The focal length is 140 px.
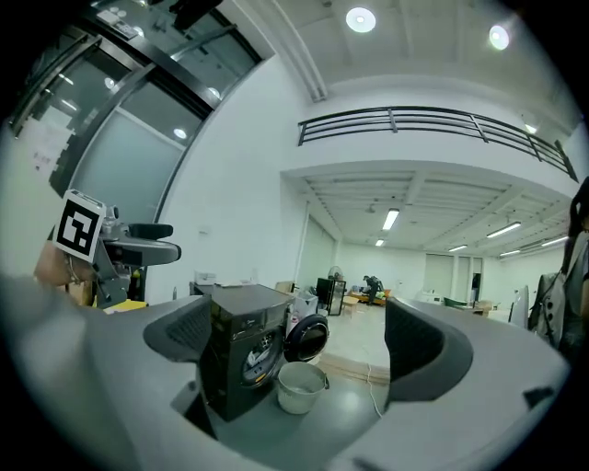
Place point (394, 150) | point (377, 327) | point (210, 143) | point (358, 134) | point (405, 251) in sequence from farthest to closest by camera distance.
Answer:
point (405, 251) > point (377, 327) > point (358, 134) > point (394, 150) > point (210, 143)

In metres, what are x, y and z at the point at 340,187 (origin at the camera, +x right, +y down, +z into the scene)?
(0.928, -0.899, 2.591)

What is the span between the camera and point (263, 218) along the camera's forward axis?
186.7cm

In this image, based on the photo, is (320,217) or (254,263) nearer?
(254,263)

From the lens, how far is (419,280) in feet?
14.923

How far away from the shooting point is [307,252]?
3.662 meters

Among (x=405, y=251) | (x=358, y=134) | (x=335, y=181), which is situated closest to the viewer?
(x=358, y=134)

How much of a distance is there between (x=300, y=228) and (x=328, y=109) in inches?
110.36

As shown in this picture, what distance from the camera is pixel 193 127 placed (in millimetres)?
1146

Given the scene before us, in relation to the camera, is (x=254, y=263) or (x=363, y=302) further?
(x=363, y=302)

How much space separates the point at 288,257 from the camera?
99.57 inches

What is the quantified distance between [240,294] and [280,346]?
52.2cm

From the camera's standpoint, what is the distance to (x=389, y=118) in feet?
5.066

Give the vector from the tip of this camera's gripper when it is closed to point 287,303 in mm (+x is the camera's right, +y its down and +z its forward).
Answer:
(-39, 439, 791)

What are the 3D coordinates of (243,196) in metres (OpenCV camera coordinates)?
(-0.590, -0.420, 1.527)

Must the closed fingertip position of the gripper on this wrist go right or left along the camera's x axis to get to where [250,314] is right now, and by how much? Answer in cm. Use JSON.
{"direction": "left", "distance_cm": 20.5}

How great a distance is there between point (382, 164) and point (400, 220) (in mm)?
2508

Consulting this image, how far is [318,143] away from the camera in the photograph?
6.010 feet

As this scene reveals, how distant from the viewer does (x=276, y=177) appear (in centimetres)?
202.6

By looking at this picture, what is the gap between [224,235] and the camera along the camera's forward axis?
134.9 cm

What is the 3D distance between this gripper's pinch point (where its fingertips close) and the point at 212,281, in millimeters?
973

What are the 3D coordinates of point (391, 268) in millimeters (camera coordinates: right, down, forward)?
(4324, 1589, 5299)

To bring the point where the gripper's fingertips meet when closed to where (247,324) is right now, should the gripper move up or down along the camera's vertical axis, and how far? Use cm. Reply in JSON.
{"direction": "down", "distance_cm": 39.2}

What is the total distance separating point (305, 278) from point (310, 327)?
2.668 meters

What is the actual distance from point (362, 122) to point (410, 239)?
4.532m

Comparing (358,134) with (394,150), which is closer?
(394,150)

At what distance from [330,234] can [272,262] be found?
3.758 metres
